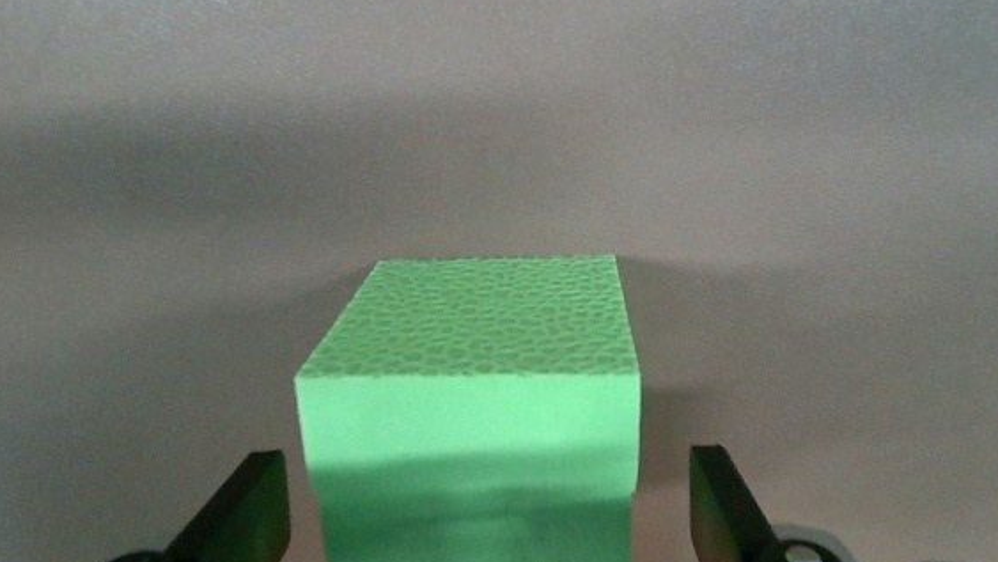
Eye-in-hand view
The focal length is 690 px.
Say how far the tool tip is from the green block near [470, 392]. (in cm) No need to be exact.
6
